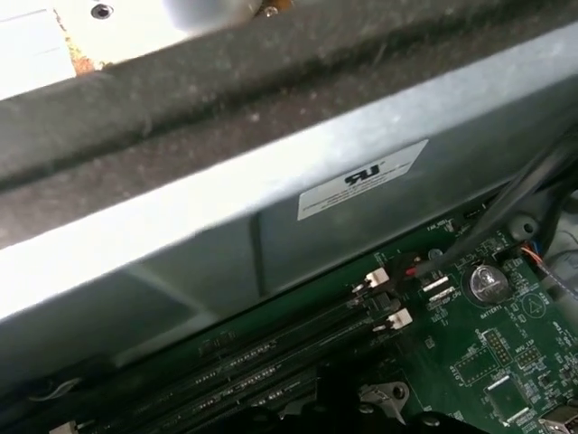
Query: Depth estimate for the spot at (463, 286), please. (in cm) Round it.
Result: 18 cm
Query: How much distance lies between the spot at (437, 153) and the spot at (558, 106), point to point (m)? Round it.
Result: 0.05 m
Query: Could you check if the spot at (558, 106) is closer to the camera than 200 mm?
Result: yes
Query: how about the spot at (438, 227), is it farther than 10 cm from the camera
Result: yes
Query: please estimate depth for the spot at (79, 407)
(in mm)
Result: 153 mm
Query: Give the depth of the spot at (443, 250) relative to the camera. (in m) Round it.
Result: 0.19 m
